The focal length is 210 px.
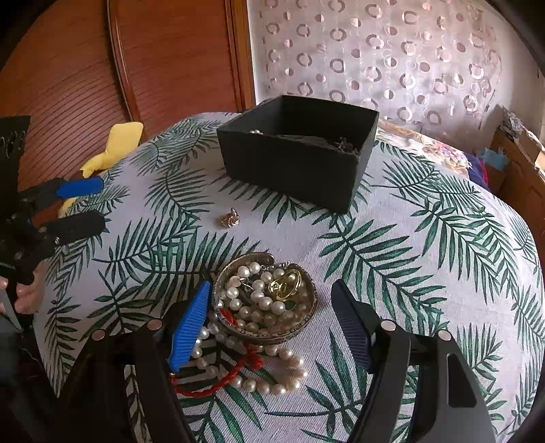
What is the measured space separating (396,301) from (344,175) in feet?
0.31

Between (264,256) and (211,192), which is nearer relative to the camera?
(264,256)

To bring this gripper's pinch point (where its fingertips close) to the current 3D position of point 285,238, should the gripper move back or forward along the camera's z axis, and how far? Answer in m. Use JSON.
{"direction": "forward", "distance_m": 0.028}

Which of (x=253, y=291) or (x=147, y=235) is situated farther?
(x=147, y=235)

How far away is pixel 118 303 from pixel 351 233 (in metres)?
0.20

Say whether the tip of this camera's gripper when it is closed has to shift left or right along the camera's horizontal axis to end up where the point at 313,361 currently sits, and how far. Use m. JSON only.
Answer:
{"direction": "right", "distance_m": 0.022}

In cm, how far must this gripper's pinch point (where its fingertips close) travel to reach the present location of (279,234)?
4.5

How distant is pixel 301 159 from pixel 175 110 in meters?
0.98

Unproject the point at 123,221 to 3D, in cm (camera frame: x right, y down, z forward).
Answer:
(-16.2, -0.9, 18.7)

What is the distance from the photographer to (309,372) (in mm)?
95

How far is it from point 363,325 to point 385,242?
0.305ft

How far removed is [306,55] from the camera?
4.742 feet

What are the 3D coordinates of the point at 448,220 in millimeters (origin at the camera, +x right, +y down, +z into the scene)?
(175, -9, 153)

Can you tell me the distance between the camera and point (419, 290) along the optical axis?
11.6 centimetres

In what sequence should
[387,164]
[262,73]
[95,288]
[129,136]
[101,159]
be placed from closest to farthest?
[95,288] < [387,164] < [101,159] < [129,136] < [262,73]

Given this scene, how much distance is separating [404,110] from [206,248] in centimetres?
204.2

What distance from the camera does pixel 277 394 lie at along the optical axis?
8.5 centimetres

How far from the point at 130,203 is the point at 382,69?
201.2 centimetres

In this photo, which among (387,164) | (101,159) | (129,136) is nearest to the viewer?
(387,164)

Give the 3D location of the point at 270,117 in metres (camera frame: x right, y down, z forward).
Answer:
(-0.001, -0.135, 0.228)

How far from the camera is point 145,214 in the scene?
0.19m

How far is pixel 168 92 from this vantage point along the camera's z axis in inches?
28.80

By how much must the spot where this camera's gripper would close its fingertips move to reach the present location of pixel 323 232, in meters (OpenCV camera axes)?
(0.038, -0.034, 0.027)

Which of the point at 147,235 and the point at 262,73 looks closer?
the point at 147,235

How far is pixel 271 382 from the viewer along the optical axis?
92 mm

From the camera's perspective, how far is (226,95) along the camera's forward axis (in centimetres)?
105.4

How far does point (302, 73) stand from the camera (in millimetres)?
1608
